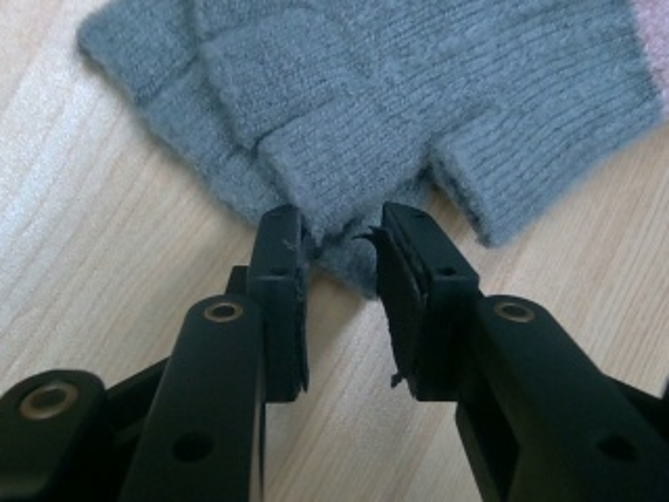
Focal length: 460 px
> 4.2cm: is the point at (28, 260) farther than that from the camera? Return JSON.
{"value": true}
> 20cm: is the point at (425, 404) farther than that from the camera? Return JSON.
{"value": false}
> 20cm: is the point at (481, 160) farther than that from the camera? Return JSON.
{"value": false}
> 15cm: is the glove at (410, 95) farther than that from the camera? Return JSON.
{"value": false}
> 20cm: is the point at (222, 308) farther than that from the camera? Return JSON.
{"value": false}
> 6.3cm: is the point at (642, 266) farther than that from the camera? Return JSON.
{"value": true}
